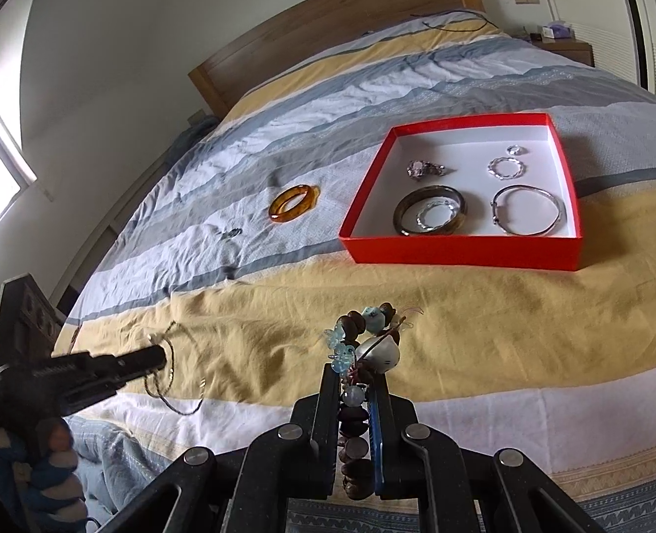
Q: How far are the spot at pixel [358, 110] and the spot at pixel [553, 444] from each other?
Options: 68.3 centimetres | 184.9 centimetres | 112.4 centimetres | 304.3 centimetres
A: 68.3 centimetres
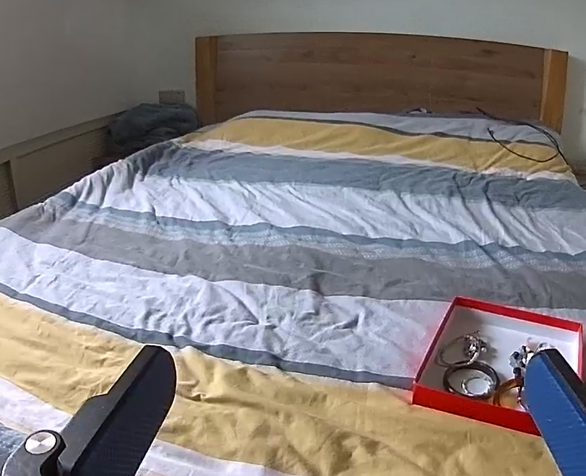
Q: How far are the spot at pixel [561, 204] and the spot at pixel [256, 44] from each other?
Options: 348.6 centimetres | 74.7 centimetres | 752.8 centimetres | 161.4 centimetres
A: 161.4 centimetres
